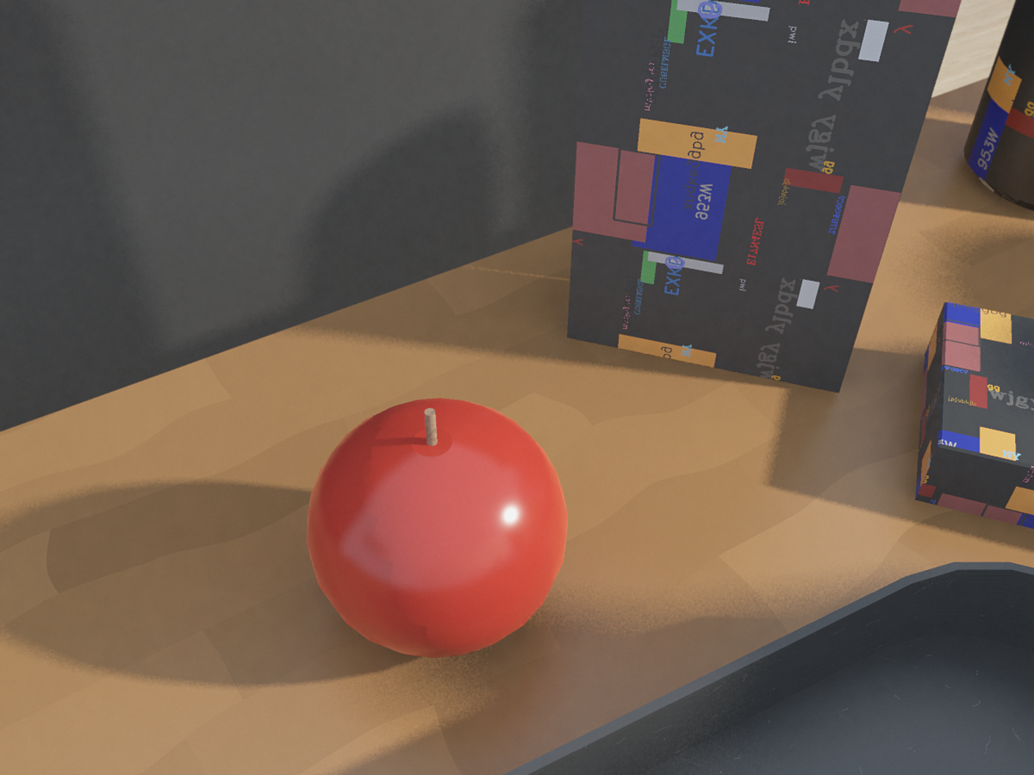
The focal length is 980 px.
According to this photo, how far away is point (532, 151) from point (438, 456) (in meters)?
0.401

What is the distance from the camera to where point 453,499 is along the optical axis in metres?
0.227

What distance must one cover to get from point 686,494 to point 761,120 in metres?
0.115

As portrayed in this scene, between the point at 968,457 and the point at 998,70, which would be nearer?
the point at 968,457

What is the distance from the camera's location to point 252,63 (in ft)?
1.544

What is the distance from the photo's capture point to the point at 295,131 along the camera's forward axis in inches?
19.84

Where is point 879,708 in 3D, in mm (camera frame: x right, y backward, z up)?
(92, -250, -82)

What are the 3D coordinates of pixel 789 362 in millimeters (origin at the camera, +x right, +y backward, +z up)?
(94, -338, 8)

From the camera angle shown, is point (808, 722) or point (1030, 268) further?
point (1030, 268)

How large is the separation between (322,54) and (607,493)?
0.296 meters

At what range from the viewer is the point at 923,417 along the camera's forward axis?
0.326m

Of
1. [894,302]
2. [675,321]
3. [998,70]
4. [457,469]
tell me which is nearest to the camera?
[457,469]

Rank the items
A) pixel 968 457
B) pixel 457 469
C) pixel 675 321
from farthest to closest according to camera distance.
pixel 675 321 → pixel 968 457 → pixel 457 469

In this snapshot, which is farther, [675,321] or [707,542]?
[675,321]

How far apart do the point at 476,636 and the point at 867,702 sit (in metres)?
0.103

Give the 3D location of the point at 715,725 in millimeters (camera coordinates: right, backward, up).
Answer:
(49, -241, -83)

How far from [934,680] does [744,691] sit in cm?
5.8

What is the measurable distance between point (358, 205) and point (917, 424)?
335mm

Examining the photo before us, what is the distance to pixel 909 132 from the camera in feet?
0.898

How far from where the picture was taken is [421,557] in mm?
224

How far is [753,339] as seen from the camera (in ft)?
1.105

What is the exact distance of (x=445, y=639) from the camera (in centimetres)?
23.5

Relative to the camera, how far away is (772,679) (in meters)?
0.239
